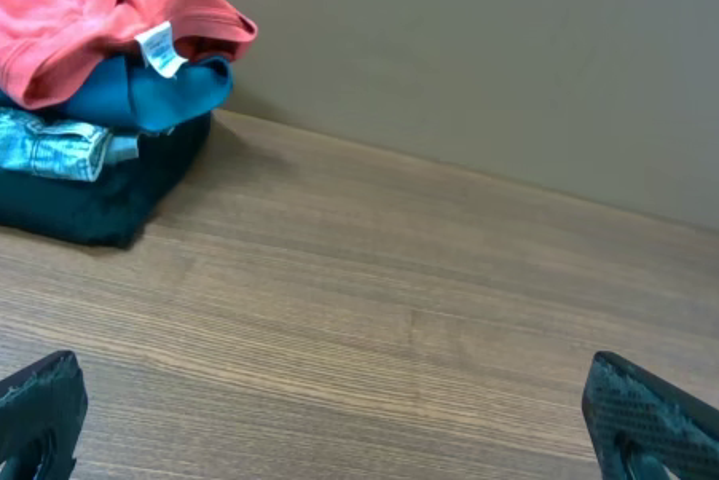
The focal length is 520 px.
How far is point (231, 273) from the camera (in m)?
0.375
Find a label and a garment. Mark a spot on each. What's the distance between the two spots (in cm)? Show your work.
Label: pixel (163, 58), depth ≈ 39.6 cm
Garment: pixel (88, 214), depth ≈ 35.4 cm
Gap across the image ≈ 12.4 cm
Depth gap = 39.6 - 35.4 = 4.2 cm
Distance = sqrt(gap across the image^2 + depth gap^2) = sqrt(12.4^2 + 4.2^2) = 13.1 cm
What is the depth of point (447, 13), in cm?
54.9
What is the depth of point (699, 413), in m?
0.069
